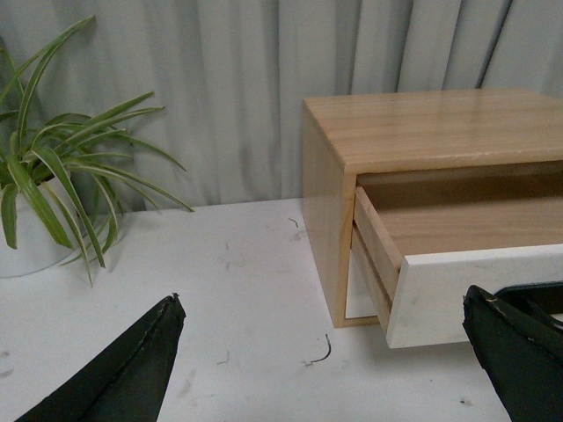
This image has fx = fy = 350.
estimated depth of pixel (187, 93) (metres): 0.561
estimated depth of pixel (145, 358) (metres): 0.078
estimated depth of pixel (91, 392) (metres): 0.065
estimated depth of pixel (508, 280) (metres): 0.220
